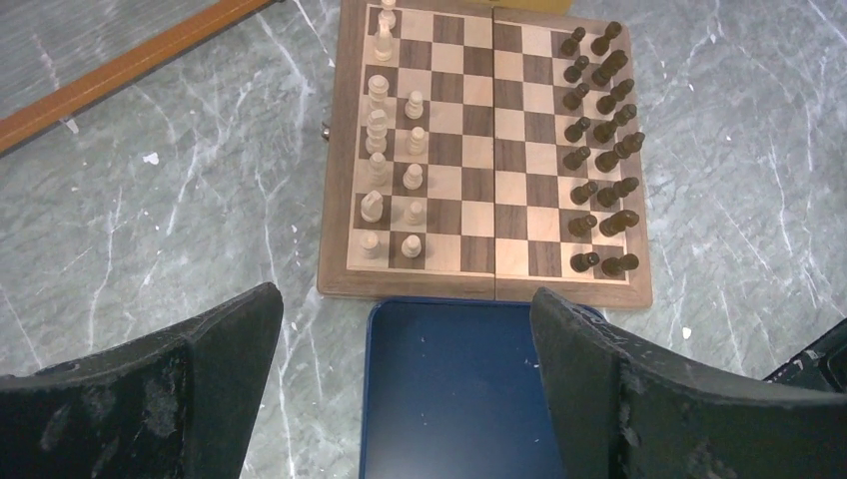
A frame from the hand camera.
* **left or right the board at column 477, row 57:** right
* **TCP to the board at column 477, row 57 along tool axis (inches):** 12
